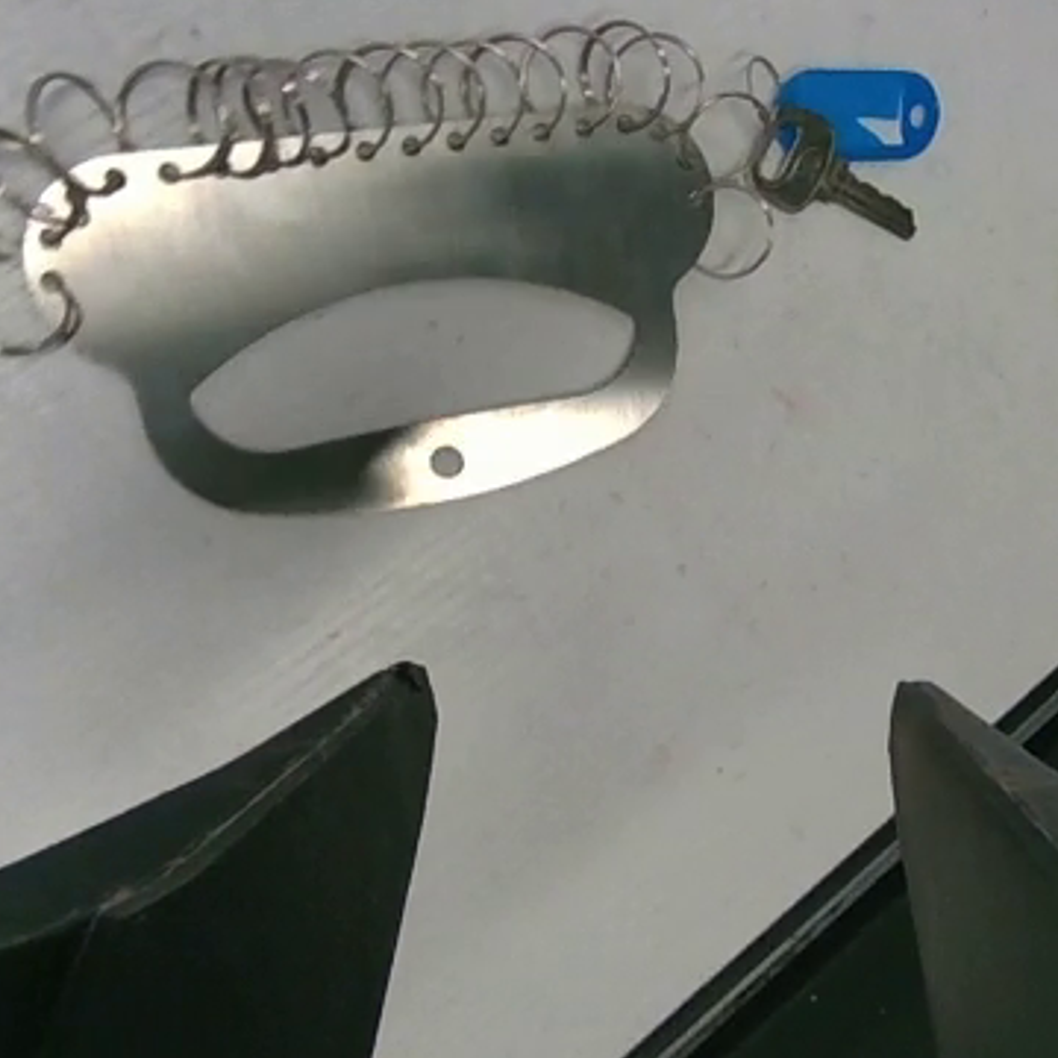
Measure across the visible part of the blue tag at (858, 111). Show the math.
Real size ≈ 2.2 cm
Endpoints: (858, 72), (858, 160)
Size in the image = 160 - 72 = 88 px
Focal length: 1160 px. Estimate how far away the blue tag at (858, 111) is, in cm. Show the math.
Depth = focal length × real size / size in the image = 1160 × 2.2 / 88 = 29.0 cm
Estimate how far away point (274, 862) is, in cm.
9.8
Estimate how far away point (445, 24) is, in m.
0.26
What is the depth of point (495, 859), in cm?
30.1
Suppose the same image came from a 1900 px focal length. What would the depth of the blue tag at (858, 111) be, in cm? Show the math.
Depth = focal length × real size / size in the image = 1900 × 2.2 / 88 = 47.5 cm
